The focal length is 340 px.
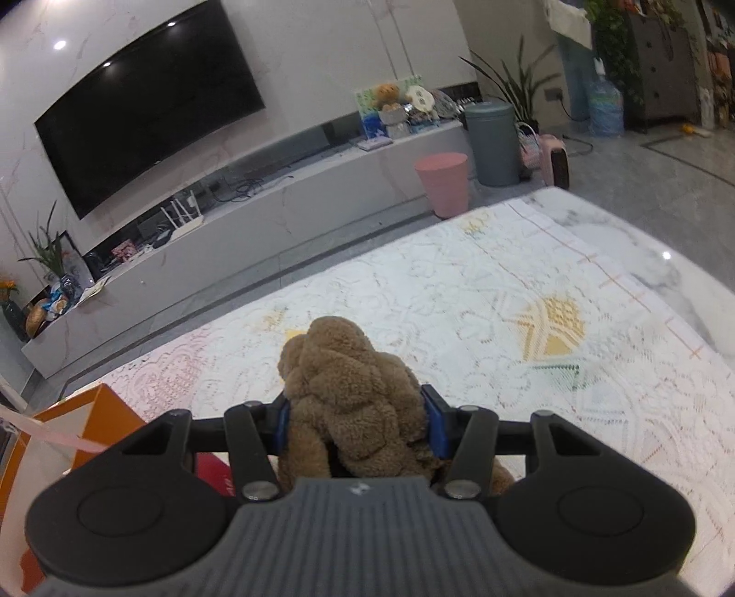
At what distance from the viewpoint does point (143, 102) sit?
116.7 cm

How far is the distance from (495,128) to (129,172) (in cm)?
177.3

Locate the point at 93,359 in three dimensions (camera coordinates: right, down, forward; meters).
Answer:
(-1.578, 0.297, 1.538)

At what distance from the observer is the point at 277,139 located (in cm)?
156.0

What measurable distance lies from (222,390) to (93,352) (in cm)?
193.8

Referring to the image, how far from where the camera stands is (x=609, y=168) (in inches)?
52.81

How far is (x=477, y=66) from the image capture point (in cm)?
145.2

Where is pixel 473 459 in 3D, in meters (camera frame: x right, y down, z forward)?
(0.024, 0.033, 0.067)

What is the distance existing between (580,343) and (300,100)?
169.6 cm

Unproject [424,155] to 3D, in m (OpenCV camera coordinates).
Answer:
(0.297, -0.744, 1.531)

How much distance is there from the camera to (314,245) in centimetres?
157.6

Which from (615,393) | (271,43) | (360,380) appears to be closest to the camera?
(360,380)

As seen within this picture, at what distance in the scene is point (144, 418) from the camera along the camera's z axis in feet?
1.23

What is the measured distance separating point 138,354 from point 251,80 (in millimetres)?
1396

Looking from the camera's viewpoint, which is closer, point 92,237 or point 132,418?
point 132,418

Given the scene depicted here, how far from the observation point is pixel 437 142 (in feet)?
4.93

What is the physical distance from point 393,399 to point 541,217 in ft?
1.48

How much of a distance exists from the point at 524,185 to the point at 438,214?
48.2 cm

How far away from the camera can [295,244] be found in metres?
1.63

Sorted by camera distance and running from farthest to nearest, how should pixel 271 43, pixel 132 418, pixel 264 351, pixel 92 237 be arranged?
pixel 92 237, pixel 271 43, pixel 264 351, pixel 132 418

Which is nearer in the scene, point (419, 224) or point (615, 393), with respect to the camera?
point (615, 393)

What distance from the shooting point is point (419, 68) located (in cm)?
149.4

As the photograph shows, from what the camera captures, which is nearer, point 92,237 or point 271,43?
point 271,43
